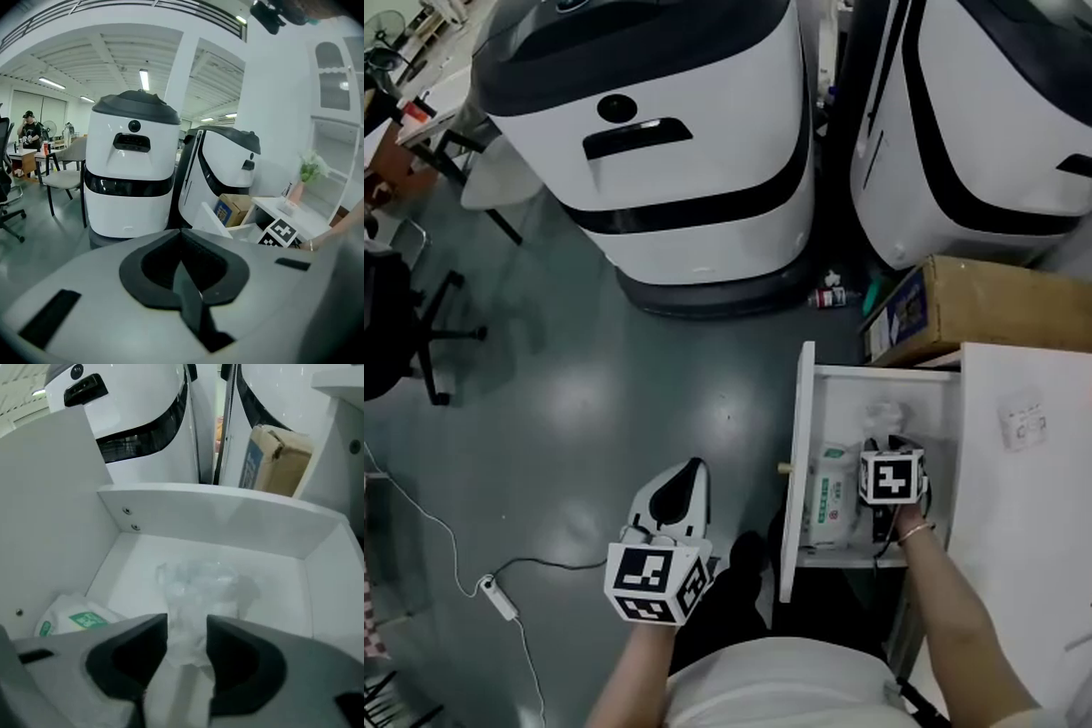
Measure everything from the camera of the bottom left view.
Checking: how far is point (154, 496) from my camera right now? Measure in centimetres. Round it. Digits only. 14
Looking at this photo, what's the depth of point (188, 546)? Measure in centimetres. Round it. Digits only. 17
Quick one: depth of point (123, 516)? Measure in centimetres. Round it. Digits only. 18
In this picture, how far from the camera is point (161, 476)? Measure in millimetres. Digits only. 464
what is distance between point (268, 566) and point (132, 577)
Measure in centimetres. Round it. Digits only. 17
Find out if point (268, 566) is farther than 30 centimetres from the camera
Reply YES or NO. NO
